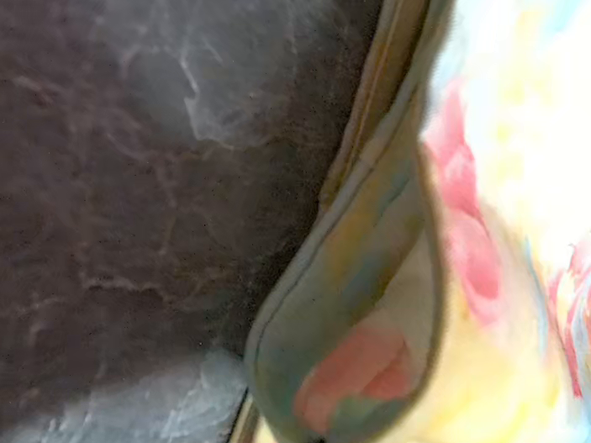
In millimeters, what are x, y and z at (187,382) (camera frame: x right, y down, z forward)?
(-19, 26, 107)

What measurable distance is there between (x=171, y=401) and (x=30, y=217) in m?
0.045

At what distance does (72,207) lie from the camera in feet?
0.257

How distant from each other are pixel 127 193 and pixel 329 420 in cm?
4.8

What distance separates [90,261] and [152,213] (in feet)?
0.034

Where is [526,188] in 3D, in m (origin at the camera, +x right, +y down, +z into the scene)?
(0.057, -0.008, 0.135)

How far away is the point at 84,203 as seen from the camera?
0.260 feet

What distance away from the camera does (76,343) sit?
88 millimetres

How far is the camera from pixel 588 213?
0.175 meters

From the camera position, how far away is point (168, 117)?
0.082 metres

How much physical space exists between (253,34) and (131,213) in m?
0.031

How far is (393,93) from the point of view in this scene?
0.106 metres

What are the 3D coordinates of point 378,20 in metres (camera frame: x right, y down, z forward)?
(0.016, -0.035, 0.102)

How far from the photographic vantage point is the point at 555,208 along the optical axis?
0.153 meters

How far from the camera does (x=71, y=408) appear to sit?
92mm

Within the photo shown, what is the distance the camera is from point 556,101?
0.415ft
